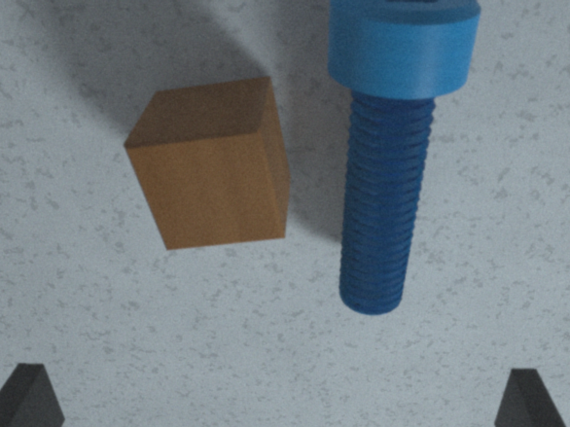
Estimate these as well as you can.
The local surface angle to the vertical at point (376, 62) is 65 deg.
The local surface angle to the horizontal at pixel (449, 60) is 32 deg.
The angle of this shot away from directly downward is 36 deg.
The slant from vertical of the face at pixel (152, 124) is 0 deg.
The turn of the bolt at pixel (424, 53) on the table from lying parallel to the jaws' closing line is 90 deg.
